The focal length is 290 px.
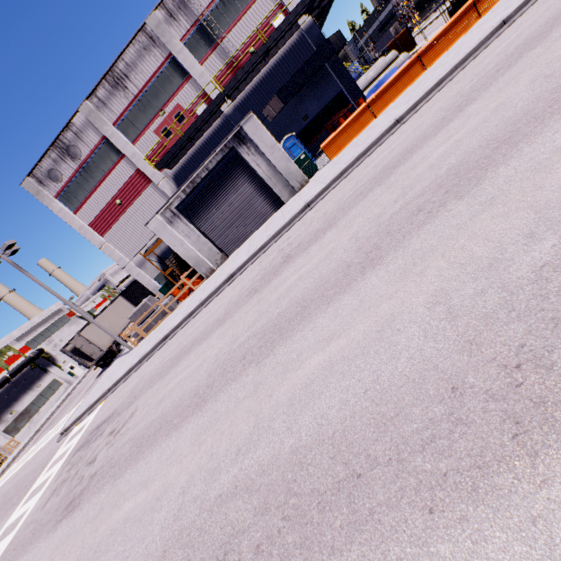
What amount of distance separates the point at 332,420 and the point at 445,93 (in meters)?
12.2

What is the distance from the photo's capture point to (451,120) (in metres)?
8.07

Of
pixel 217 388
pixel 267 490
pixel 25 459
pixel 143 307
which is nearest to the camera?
pixel 267 490

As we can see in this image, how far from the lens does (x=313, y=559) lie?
2.67 m

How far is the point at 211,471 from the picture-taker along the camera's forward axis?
4668 mm

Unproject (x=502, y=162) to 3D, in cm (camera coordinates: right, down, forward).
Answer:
(381, -202, 494)

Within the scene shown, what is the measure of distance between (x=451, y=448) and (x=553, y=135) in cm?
505

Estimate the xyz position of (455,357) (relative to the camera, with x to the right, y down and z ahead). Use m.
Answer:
(1.86, 0.82, 3.06)

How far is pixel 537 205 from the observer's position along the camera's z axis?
12.2 ft

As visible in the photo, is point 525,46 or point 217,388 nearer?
point 217,388

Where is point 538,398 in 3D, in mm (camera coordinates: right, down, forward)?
(2064, 949, 2321)

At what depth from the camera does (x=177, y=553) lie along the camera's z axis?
394 cm

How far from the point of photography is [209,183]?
1709 centimetres

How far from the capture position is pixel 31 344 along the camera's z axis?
4227 cm

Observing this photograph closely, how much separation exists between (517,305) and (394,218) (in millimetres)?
3750

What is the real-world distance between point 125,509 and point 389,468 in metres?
5.87

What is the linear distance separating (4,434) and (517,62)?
5150 centimetres

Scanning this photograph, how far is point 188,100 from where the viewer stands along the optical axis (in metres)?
22.0

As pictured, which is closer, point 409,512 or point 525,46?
point 409,512

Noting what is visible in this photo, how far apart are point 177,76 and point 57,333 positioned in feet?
146

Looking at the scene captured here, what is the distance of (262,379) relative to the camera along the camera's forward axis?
5.55m

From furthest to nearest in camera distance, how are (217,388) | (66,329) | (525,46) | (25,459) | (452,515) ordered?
(66,329)
(25,459)
(525,46)
(217,388)
(452,515)

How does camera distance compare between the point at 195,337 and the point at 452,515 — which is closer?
the point at 452,515
